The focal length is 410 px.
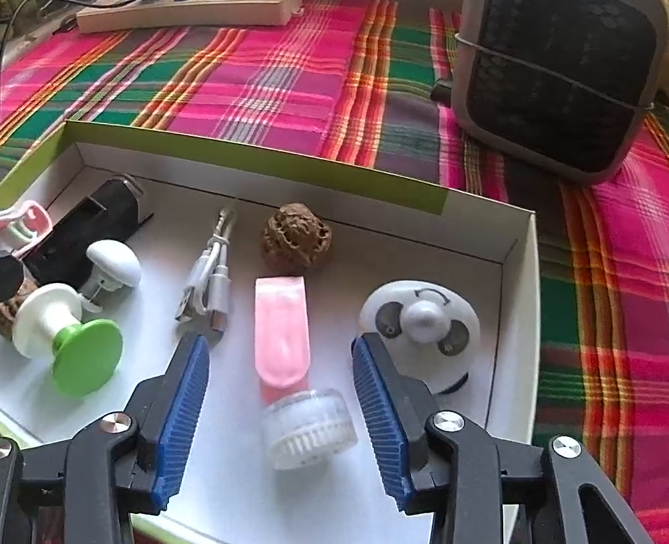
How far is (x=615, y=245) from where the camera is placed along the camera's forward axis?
19.4cm

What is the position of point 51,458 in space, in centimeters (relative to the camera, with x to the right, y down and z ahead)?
(-5.7, 4.1, 6.4)

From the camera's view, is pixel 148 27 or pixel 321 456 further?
pixel 148 27

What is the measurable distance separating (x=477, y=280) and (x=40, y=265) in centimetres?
18.9

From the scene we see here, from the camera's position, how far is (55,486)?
5.9 centimetres

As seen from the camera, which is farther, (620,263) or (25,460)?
(620,263)

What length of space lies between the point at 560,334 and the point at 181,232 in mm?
180

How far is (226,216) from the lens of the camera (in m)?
0.171

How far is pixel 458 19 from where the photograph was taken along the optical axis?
37.3 cm

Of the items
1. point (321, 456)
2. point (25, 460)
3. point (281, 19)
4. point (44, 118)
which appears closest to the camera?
point (25, 460)

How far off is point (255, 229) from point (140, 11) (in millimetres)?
328

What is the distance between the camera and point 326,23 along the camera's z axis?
13.34 inches

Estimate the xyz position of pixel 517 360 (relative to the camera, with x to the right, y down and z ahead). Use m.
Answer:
(0.064, 0.031, 0.130)

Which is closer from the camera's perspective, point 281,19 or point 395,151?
point 395,151

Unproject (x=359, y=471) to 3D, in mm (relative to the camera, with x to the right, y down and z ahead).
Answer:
(10, 67, 128)

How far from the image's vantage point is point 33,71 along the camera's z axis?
0.977 feet

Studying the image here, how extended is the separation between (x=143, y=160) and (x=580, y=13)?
0.236 m

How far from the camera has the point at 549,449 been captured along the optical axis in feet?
0.241

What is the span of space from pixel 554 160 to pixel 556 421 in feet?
0.465

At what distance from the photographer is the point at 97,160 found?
19.9 cm

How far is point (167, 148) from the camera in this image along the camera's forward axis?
180 mm

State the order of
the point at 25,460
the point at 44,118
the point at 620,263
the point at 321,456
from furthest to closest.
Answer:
the point at 44,118
the point at 620,263
the point at 321,456
the point at 25,460

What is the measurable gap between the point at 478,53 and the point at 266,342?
0.583ft
